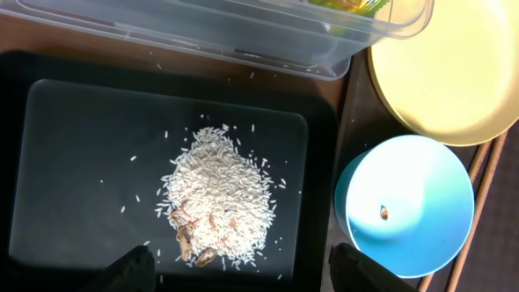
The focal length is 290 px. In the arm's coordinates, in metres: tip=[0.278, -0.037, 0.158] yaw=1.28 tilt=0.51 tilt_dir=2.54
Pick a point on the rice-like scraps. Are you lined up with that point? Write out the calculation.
Rice-like scraps: pixel (219, 199)
Going straight down, the gripper lands at: (208, 201)
Error right in the picture ≈ 0.011 m
Error up in the picture ≈ 0.002 m
Picture right, in the arm's axes = (cos(yaw), sin(yaw)) = (cos(1.28), sin(1.28)) = (0.287, 0.958)
Picture up, in the arm's axes = (-sin(yaw), cos(yaw)) = (-0.958, 0.287)
Move = error right × picture right + error up × picture up = 0.011 × (0.287, 0.958) + 0.002 × (-0.958, 0.287) = (0.001, 0.011) m
Target = tip + move = (0.278, -0.037) + (0.001, 0.011) = (0.279, -0.026) m
Distance to move = √(0.001² + 0.011²) = 0.011 m
Lined up (within 0.02 m)? 0.011 < 0.02, so yes
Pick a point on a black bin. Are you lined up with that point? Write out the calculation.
Black bin: pixel (70, 159)
Going straight down, the gripper lands at: (208, 201)
Error right in the picture ≈ -0.116 m
Error up in the picture ≈ 0.036 m
Picture right, in the arm's axes = (cos(yaw), sin(yaw)) = (cos(1.28), sin(1.28)) = (0.287, 0.958)
Picture up, in the arm's axes = (-sin(yaw), cos(yaw)) = (-0.958, 0.287)
Move = error right × picture right + error up × picture up = -0.116 × (0.287, 0.958) + 0.036 × (-0.958, 0.287) = (-0.068, -0.101) m
Target = tip + move = (0.278, -0.037) + (-0.068, -0.101) = (0.210, -0.138) m
Distance to move = √((-0.068)² + (-0.101)²) = 0.122 m
Lined up (within 0.02 m)? 0.122 ≥ 0.02, so no
